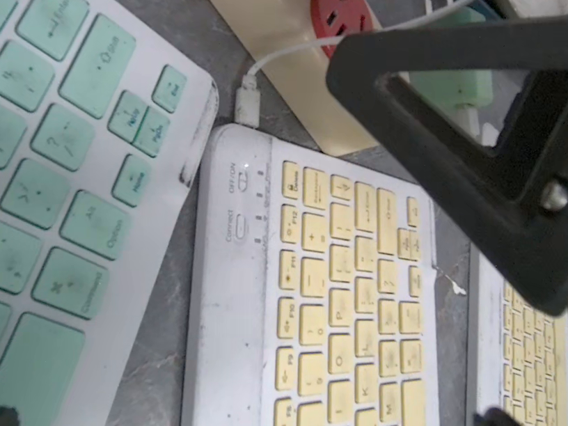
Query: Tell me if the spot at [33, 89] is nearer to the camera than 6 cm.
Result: No.
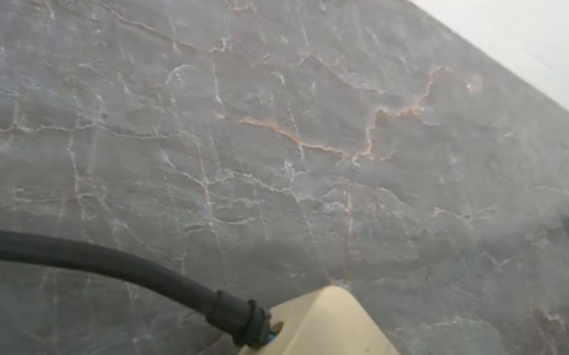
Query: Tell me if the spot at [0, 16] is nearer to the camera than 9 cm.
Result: No.
